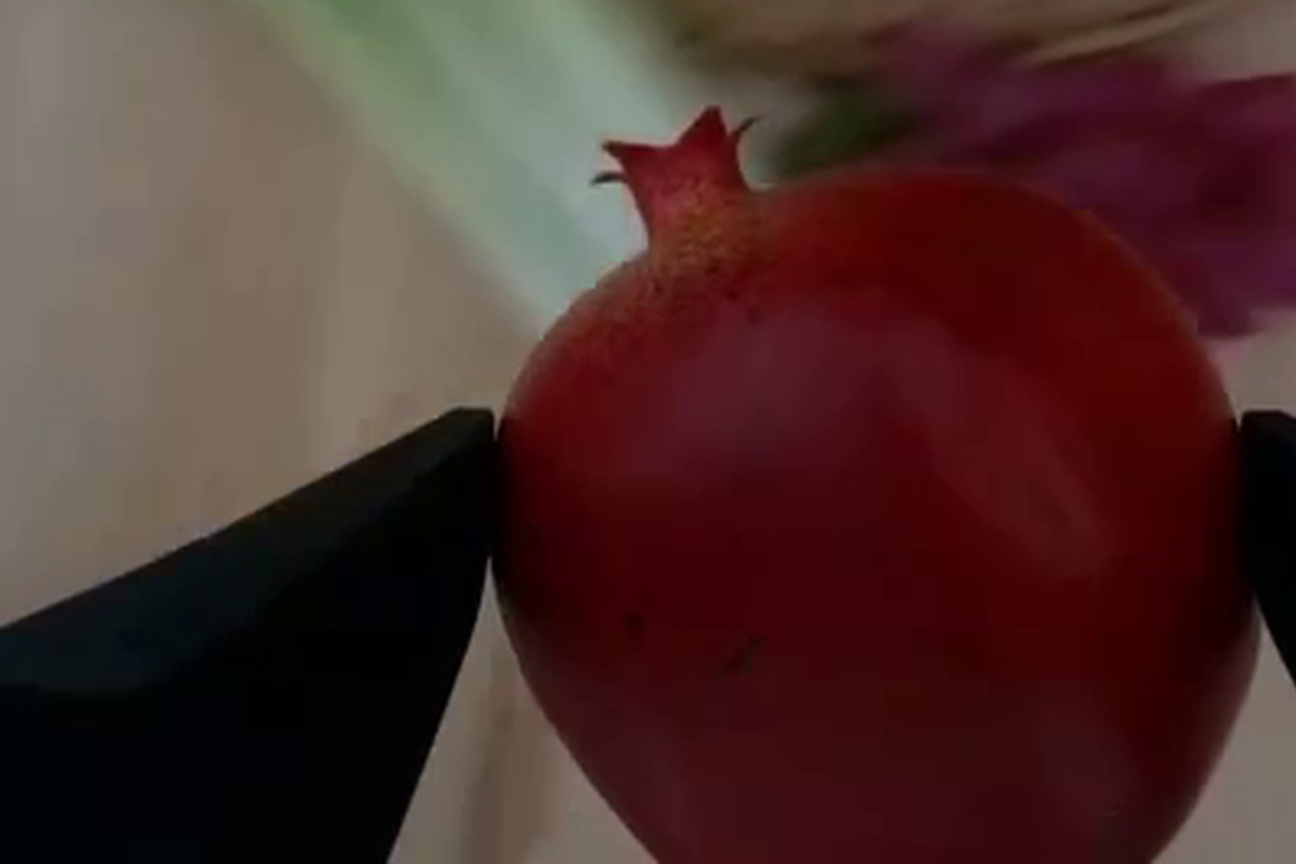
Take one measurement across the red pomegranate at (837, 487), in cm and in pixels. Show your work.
True size: about 6.5 cm
Edge pixels: (505, 487), (1235, 487)
Apparent size = 1235 - 505 = 730 px
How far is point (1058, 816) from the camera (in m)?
0.09
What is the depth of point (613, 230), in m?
0.23
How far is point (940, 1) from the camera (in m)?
0.24
